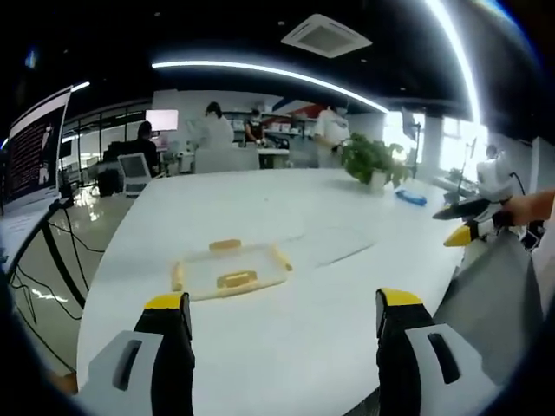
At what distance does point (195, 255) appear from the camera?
0.322m

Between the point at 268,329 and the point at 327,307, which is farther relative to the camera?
the point at 327,307

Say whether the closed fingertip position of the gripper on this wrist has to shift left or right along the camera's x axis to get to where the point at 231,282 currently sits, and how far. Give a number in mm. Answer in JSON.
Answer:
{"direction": "left", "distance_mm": 71}

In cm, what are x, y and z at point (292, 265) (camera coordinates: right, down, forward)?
(1.8, 10.4, 32.6)

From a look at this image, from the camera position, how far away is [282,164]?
3.797 m

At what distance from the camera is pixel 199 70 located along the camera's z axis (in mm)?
3072

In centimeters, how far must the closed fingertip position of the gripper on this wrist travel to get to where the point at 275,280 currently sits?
16.9

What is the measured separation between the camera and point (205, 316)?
20.1 cm

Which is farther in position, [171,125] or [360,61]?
[360,61]

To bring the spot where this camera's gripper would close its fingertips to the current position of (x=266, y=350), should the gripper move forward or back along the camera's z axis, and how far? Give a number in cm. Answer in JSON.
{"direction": "forward", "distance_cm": 4.3}

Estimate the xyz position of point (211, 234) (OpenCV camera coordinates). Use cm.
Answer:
(-16.7, 6.0, 40.4)

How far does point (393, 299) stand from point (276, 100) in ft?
19.270

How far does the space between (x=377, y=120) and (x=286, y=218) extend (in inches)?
234.82

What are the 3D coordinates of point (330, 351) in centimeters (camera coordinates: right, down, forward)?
(5.7, 17.1, 16.5)

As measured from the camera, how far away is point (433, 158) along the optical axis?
329.7 cm

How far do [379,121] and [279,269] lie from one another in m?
6.116

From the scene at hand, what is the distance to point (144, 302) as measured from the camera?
0.193m

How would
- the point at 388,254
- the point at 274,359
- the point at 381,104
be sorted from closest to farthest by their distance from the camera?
the point at 274,359
the point at 388,254
the point at 381,104

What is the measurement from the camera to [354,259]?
0.348 metres

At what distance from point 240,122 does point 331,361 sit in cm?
525.5

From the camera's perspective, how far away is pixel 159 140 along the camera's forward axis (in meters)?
2.273

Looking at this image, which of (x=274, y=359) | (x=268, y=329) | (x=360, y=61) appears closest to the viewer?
(x=274, y=359)

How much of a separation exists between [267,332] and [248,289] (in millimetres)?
78

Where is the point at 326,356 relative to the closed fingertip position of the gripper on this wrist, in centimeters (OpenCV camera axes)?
(5.3, 12.2, 3.4)

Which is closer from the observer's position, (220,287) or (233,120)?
(220,287)

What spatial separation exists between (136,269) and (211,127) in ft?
7.246

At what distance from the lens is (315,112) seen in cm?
542.7
